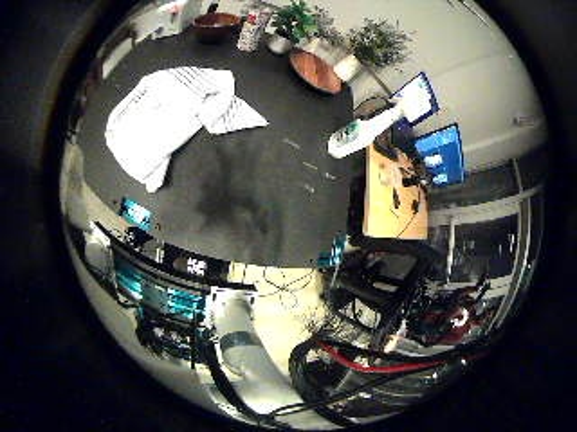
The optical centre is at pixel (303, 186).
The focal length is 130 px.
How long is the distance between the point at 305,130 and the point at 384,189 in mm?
506

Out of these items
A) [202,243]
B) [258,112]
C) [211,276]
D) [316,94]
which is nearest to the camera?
[202,243]

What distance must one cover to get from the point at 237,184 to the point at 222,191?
0.114 feet

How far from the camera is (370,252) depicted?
4.561 ft

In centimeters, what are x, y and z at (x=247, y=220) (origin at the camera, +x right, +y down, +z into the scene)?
(-12.8, 8.2, 27.3)

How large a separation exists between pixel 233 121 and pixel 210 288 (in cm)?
42.5

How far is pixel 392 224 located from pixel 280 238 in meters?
0.618

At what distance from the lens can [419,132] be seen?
0.861 meters

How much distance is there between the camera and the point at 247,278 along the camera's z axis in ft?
2.965

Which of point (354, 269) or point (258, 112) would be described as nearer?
point (258, 112)

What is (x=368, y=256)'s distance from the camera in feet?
4.465

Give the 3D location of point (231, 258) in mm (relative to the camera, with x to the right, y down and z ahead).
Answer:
(-158, 159, 237)

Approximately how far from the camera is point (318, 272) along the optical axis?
1240 mm

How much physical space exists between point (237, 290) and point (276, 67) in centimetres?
73.6

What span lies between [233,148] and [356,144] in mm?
314

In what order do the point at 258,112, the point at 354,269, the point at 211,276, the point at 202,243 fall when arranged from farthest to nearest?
1. the point at 354,269
2. the point at 211,276
3. the point at 258,112
4. the point at 202,243

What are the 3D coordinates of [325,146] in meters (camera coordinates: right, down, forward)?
(0.061, -0.120, 0.441)

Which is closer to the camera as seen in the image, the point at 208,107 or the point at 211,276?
the point at 208,107

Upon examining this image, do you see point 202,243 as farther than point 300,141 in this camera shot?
No

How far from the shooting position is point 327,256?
371 mm

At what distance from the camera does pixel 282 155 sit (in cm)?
34.9

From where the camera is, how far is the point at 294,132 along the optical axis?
38.4 cm

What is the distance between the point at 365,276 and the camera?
1.252m
